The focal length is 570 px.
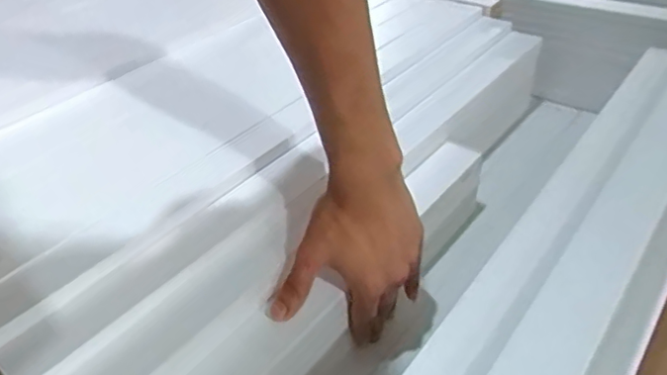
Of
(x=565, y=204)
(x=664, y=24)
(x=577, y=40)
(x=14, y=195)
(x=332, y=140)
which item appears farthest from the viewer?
(x=565, y=204)

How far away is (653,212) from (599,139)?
142 millimetres

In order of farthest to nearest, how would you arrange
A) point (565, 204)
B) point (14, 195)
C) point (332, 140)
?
point (565, 204) → point (14, 195) → point (332, 140)

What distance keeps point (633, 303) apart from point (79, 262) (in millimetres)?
962

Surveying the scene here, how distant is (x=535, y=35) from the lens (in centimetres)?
86.4

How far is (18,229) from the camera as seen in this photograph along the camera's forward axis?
0.466m

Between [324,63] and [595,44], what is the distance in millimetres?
573

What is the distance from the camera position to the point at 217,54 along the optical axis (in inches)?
49.58

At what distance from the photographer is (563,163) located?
3.532ft

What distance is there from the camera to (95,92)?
2.188 feet

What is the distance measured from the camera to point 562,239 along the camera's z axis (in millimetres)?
1176

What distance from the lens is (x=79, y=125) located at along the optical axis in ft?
2.004

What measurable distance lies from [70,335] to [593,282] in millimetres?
977

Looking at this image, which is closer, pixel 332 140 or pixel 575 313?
pixel 332 140

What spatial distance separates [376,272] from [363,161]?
0.100 metres

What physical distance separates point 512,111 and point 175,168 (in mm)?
594

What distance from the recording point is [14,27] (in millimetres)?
827

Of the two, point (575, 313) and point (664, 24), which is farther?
point (575, 313)

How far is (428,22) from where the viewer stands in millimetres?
917

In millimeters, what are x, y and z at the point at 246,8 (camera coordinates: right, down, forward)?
(-195, -398, 1220)

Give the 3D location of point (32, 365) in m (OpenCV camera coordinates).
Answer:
(-0.214, 0.126, 0.388)

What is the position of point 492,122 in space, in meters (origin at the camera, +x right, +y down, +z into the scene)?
(0.248, -0.106, 0.932)

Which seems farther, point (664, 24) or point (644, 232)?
point (644, 232)
